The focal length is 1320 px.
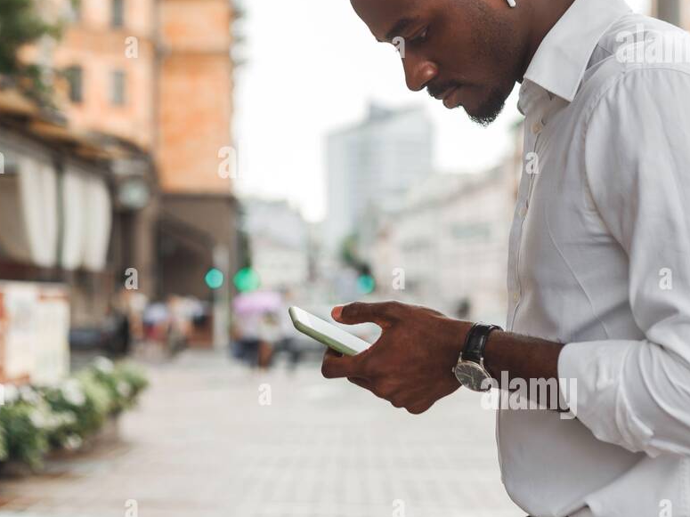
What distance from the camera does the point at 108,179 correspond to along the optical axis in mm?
16264

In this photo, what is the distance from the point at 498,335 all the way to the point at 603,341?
0.47 ft

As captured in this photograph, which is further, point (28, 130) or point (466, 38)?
point (28, 130)

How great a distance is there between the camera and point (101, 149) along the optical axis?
1441 centimetres

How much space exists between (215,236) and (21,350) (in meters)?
37.4

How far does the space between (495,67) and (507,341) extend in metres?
0.39

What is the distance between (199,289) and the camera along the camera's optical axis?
4910cm

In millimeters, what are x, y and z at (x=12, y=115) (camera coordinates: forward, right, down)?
(11837, -3027, -1305)

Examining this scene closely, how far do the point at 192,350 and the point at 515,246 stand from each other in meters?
43.4

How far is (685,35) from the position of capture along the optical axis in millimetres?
1825

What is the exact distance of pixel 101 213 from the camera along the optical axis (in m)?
15.9

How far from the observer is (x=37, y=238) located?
43.5ft

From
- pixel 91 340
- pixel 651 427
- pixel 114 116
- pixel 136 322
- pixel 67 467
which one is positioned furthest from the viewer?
pixel 114 116

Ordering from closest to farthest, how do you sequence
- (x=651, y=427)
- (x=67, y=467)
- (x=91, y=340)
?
(x=651, y=427) < (x=67, y=467) < (x=91, y=340)

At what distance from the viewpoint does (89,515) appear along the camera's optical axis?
31.4ft

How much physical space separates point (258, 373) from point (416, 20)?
30.3 m

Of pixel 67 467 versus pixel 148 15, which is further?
pixel 148 15

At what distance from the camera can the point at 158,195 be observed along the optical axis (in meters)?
48.9

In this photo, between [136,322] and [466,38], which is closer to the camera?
[466,38]

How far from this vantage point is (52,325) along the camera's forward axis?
42.5 feet

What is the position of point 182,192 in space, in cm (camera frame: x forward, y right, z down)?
(4951, -615, -248)

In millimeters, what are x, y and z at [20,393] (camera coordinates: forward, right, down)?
(11795, -2928, 1222)

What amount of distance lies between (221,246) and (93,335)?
108 ft
